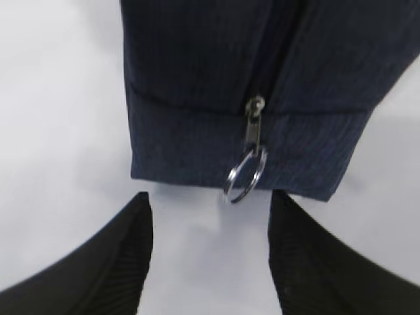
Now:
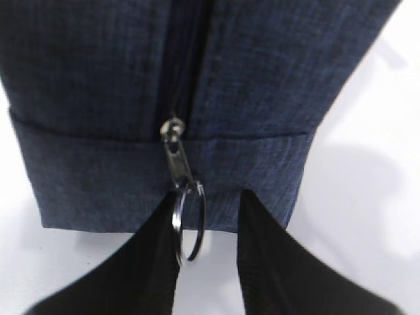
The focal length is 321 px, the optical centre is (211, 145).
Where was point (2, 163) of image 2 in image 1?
[93, 124]
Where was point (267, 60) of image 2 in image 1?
[341, 51]
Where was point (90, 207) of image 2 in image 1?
[177, 162]
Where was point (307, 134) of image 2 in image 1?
[366, 112]
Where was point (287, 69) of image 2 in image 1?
[357, 58]
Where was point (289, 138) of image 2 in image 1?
[350, 115]
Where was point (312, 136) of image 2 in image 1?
[369, 114]
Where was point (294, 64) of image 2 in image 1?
[364, 54]
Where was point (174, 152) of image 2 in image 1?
[253, 124]
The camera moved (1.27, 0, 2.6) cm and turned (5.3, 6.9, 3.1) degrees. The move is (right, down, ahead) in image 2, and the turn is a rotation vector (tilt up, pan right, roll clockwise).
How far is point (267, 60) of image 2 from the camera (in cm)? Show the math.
In image 1: (341, 51)
Lens distortion: small
Without the rotation = (341, 51) rotated by (-5.3, -6.9, -3.1) degrees = (291, 80)
Parallax in x = 291 - 267 = 24 px
Pixels from centre = 291 - 211 = 80 px
Depth = (focal length · move right - pixels from centre · move ahead) / parallax = (321 · 1.27 - 80 · 2.6) / 24 = (407.67 - 208) / 24 = 199.67 / 24 = 8.3 cm
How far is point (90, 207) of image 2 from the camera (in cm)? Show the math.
In image 1: (177, 162)
Lens distortion: small
Without the rotation = (177, 162) rotated by (-5.3, -6.9, -3.1) degrees = (139, 196)
Parallax in x = 139 - 90 = 49 px
Pixels from centre = 139 - 211 = -72 px
Depth = (focal length · move right - pixels from centre · move ahead) / parallax = (321 · 1.27 - (-72) · 2.6) / 49 = (407.67 - (-187.2)) / 49 = 594.87 / 49 = 12.1 cm
